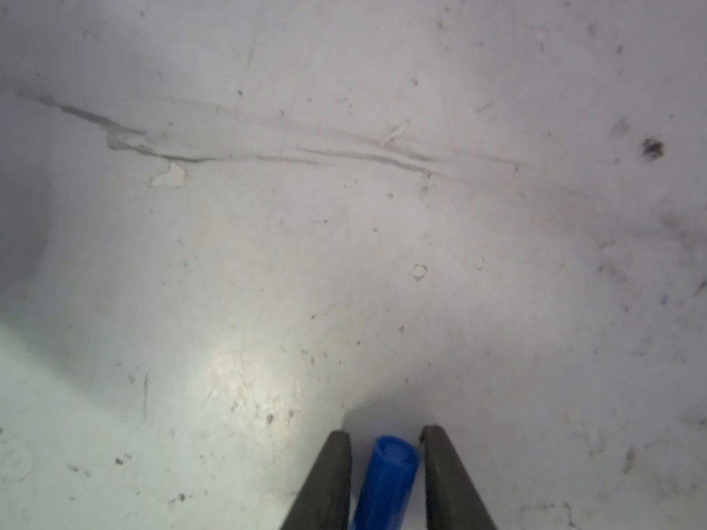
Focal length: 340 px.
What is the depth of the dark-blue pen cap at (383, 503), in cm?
9.0
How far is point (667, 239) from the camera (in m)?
0.094
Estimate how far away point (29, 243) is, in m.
0.097
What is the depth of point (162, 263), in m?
0.097
